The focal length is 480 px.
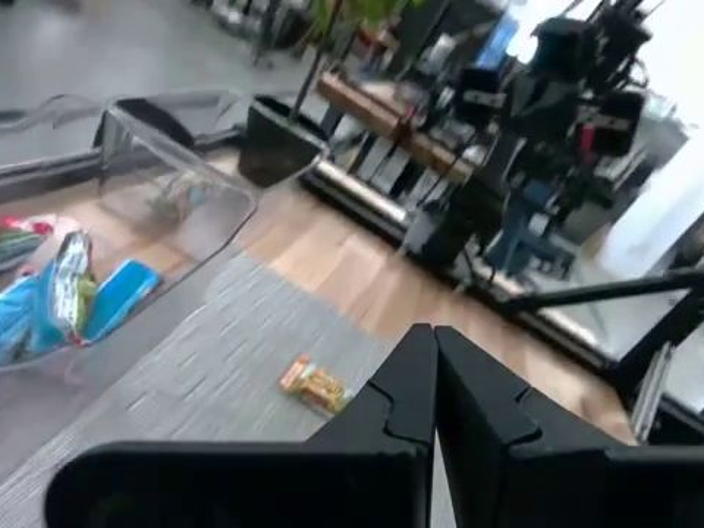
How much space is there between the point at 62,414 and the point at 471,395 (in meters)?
0.30

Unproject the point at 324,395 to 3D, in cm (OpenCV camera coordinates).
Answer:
(-2.2, 11.2, 40.7)

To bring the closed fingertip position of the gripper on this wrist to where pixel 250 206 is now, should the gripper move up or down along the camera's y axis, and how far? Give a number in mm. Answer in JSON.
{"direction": "up", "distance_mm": 69}

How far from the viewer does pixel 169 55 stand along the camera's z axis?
3.60 meters

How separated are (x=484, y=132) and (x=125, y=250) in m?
0.38

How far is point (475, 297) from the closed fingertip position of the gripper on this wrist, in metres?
0.70

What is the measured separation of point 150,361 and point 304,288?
0.21 meters

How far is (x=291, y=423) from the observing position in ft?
1.23

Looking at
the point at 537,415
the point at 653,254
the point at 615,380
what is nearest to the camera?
the point at 537,415

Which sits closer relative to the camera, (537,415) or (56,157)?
(537,415)

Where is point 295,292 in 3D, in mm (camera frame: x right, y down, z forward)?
(-60, 31, 527)

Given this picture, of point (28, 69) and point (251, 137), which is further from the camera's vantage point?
point (28, 69)

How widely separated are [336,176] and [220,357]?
505 millimetres

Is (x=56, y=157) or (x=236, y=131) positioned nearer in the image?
(x=56, y=157)

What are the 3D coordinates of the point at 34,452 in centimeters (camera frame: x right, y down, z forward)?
(-17.3, 10.3, 27.4)

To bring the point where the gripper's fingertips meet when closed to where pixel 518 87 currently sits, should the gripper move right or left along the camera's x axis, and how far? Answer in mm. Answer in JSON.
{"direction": "right", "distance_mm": 150}

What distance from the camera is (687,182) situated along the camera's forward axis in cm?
298.3

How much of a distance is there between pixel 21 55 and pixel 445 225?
8.886ft

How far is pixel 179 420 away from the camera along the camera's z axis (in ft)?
1.08

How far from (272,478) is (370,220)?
0.76 meters

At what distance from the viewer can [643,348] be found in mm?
741

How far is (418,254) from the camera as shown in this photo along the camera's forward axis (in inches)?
30.07

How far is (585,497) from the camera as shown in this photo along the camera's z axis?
39 millimetres

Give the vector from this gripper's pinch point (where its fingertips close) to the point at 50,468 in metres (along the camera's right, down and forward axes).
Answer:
(-0.183, 0.091, 0.163)

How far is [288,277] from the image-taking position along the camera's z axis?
0.54 m

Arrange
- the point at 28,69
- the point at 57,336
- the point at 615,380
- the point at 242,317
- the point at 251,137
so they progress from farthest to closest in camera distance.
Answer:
the point at 28,69
the point at 615,380
the point at 251,137
the point at 242,317
the point at 57,336

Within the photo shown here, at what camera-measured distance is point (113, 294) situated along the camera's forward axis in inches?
14.54
